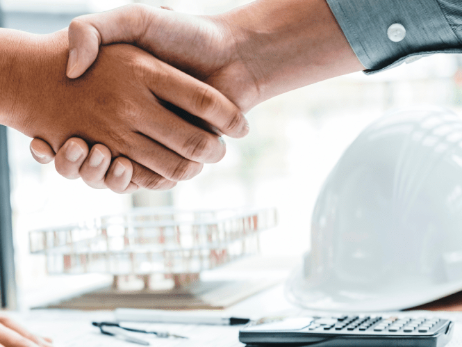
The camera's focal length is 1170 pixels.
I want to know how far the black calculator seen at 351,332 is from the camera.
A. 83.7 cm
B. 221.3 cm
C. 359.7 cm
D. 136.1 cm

A. 83.7 cm

